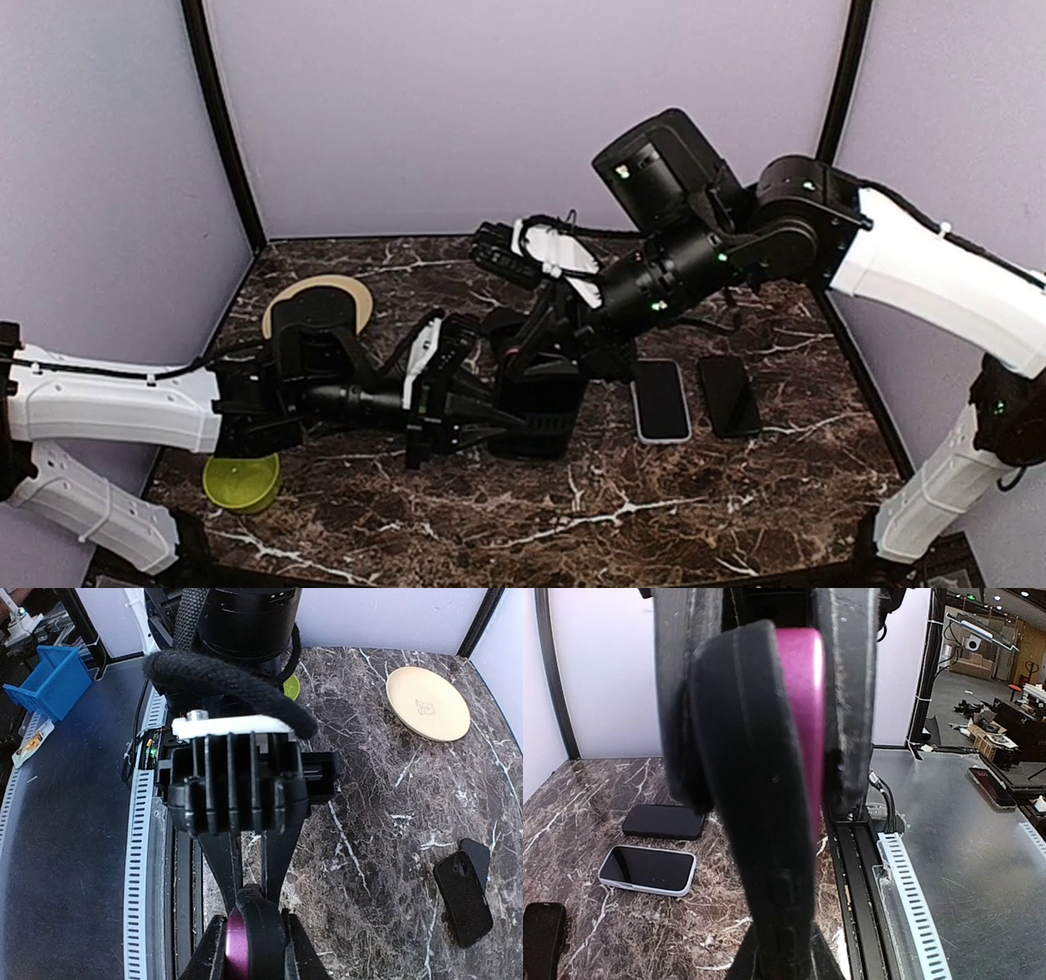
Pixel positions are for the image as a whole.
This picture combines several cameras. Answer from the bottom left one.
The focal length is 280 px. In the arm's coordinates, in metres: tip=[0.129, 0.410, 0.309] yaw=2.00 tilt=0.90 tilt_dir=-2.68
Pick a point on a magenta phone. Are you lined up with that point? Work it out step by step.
Magenta phone: at (237, 947)
Where the gripper would land, going straight down: (254, 926)
Error right in the picture ≈ -0.004 m
Error up in the picture ≈ -0.005 m
Picture right, in the arm's axes = (cos(yaw), sin(yaw)) = (cos(2.00), sin(2.00)) = (-0.416, 0.909)
Picture up, in the arm's axes = (-sin(yaw), cos(yaw)) = (-0.909, -0.416)
Move = error right · picture right + error up · picture up = -0.004 · (-0.416, 0.909) + (-0.005) · (-0.909, -0.416) = (0.006, -0.002) m
Target = tip + move = (0.129, 0.410) + (0.006, -0.002) = (0.135, 0.408) m
Length of the move = √(0.006² + (-0.002)²) = 0.006 m
Lined up (within 0.02 m)? 0.006 < 0.02, so yes
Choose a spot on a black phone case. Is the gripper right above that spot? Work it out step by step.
Black phone case: at (464, 902)
Where the gripper would land, going straight down: (254, 926)
Error right in the picture ≈ 0.312 m
Error up in the picture ≈ -0.017 m (as if seen from straight overhead; perspective puts the point's pixel above the landing spot)
Picture right, in the arm's axes = (cos(yaw), sin(yaw)) = (cos(2.00), sin(2.00)) = (-0.416, 0.909)
Picture up, in the arm's axes = (-sin(yaw), cos(yaw)) = (-0.909, -0.416)
Move = error right · picture right + error up · picture up = 0.312 · (-0.416, 0.909) + (-0.017) · (-0.909, -0.416) = (-0.114, 0.291) m
Target = tip + move = (0.129, 0.410) + (-0.114, 0.291) = (0.015, 0.701) m
Length of the move = √((-0.114)² + 0.291²) = 0.313 m
Lined up (within 0.02 m)? 0.313 ≥ 0.02, so no
